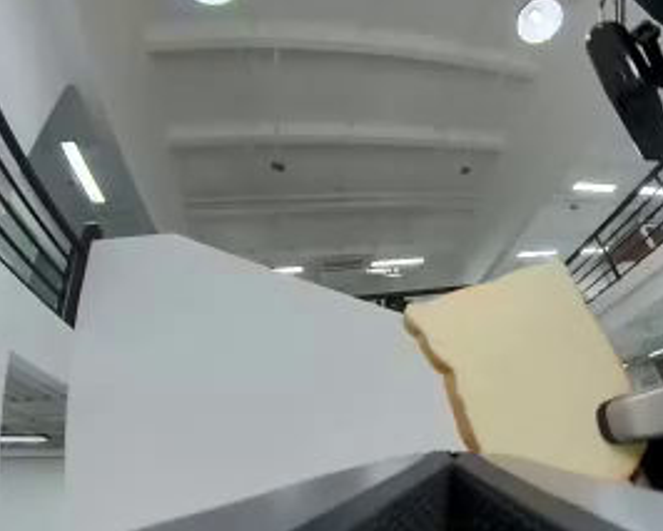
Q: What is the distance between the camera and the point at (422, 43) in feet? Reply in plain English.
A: It's about 15.5 feet away.
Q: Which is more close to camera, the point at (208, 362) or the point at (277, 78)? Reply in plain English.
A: The point at (208, 362), it seems.
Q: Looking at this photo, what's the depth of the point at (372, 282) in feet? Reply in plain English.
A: Somewhere near 30.8 feet.
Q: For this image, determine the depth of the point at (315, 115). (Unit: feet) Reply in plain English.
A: It's 18.7 feet away.
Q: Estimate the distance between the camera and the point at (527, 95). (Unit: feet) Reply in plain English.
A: Roughly 17.3 feet from the viewpoint.
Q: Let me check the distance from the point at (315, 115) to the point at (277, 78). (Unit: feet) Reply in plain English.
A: Close to 2.7 feet.
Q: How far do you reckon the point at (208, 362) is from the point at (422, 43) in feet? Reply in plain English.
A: Somewhere around 15.6 feet.
